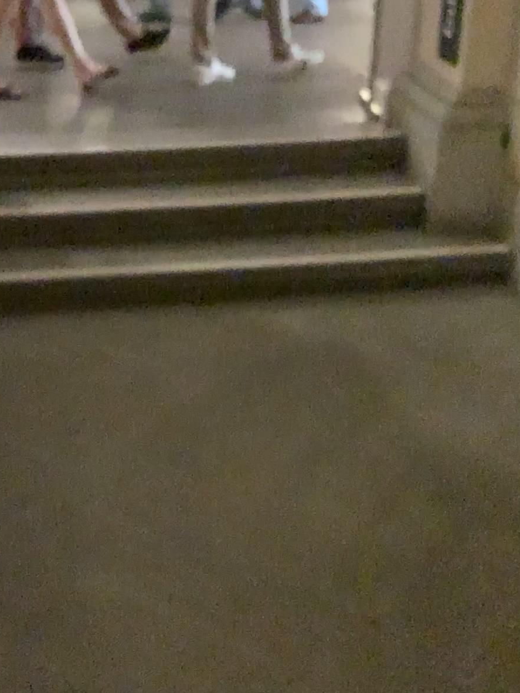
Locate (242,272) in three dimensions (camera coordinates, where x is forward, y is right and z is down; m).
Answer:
(3.63, -0.07, -0.28)

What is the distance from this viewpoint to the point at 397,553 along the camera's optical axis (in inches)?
91.1

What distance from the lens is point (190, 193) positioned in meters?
3.92

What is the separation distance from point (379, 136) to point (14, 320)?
71.0 inches

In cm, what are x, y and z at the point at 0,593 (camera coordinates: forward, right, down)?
(215, -59, 56)

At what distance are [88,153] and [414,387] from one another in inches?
68.3

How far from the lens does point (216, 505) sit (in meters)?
2.47

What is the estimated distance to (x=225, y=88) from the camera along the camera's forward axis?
4.87 metres

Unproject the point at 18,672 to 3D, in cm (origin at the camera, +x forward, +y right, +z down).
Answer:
(194, -50, 67)

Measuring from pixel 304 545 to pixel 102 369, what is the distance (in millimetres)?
1063

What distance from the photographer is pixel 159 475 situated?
2.58 metres

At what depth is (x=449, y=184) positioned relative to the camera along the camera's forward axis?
12.4 feet

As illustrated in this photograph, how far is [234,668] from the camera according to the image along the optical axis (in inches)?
77.9

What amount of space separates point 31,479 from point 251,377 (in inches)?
32.6

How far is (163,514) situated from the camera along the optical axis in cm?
243

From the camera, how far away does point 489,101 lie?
3717 millimetres
